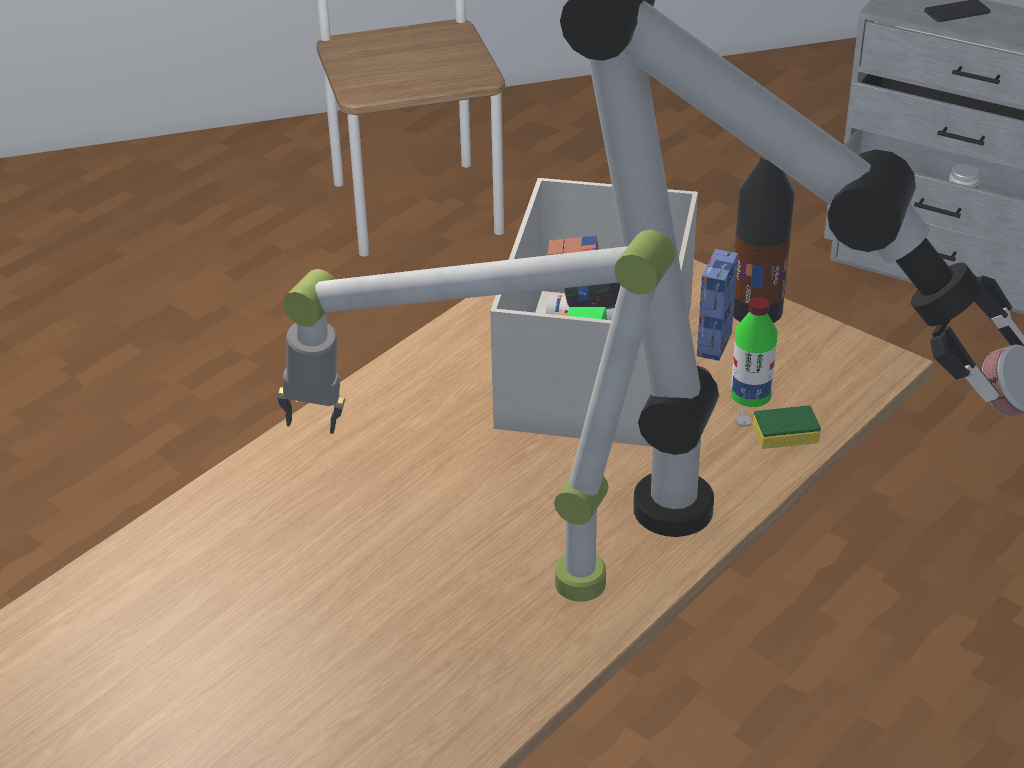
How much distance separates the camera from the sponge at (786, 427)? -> 2.53 metres.
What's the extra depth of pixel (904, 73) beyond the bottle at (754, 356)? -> 1.56 metres.
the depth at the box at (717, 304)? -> 2.65 metres.
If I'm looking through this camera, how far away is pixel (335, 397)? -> 2.30 metres.
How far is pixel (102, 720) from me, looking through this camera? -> 2.14 metres.
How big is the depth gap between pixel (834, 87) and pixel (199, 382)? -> 1.15 metres.
